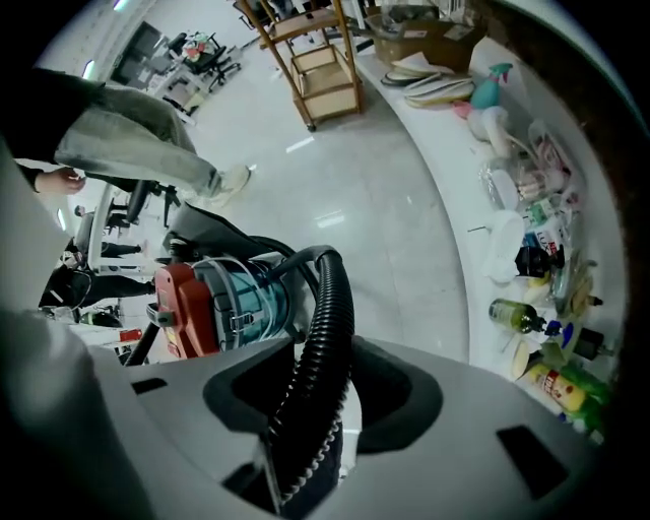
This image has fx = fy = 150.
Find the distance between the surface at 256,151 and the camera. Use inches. It's 29.2 inches away.
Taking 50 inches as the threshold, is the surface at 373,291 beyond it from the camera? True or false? False.
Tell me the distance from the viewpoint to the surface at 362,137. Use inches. About 21.3 inches from the camera.
